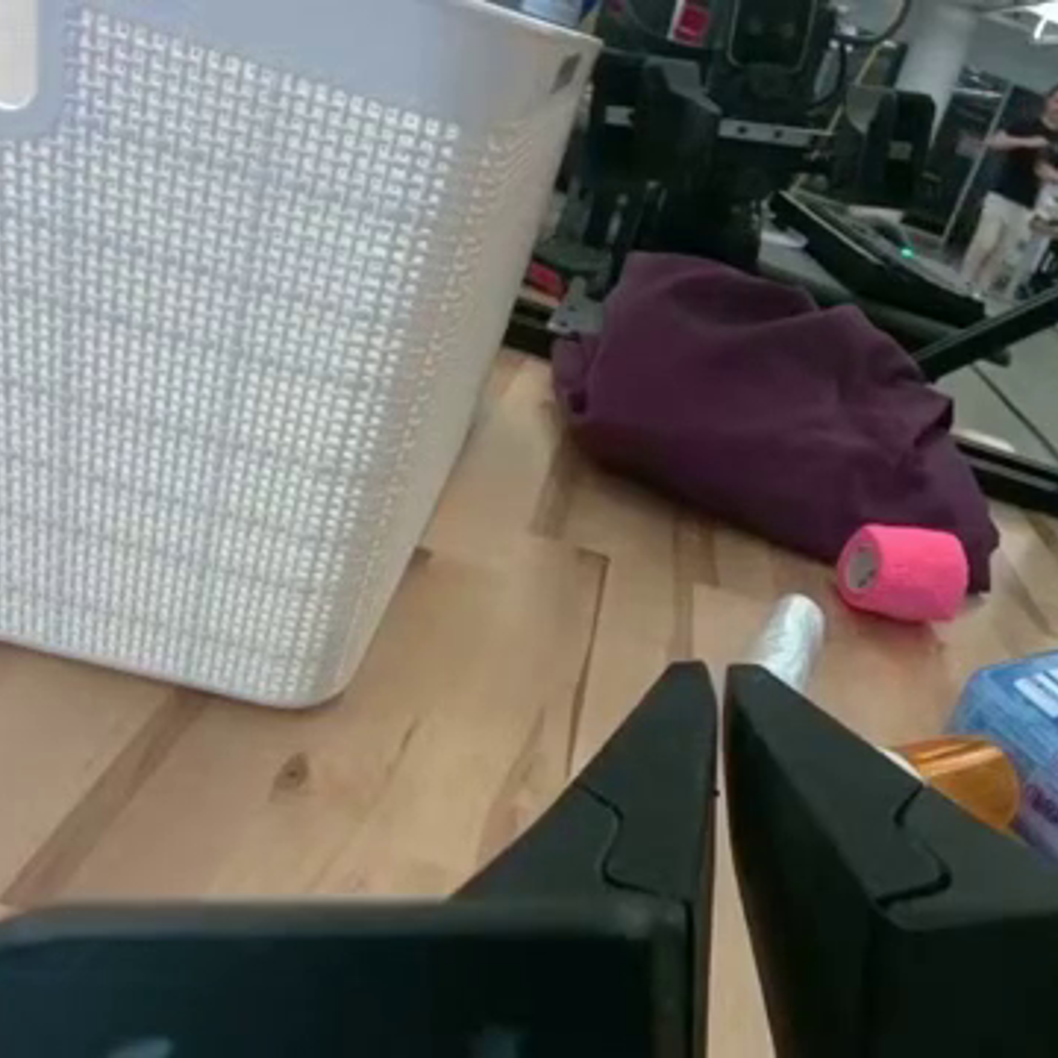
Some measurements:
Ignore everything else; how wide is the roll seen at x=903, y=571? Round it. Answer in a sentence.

The width of the roll seen at x=903, y=571 is 3 in.

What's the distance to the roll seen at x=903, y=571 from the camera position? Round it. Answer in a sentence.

The image puts the roll seen at x=903, y=571 at a depth of 19 in.

